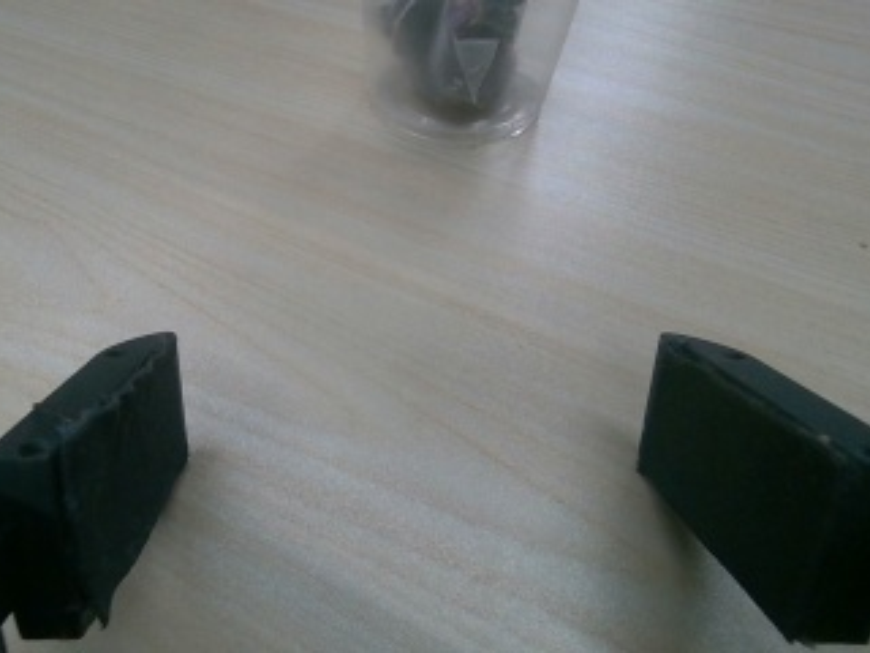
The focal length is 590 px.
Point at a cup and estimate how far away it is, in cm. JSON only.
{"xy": [460, 53], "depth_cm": 13.9}
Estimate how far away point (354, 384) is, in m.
0.112
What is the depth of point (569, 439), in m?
0.106
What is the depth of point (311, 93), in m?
0.171
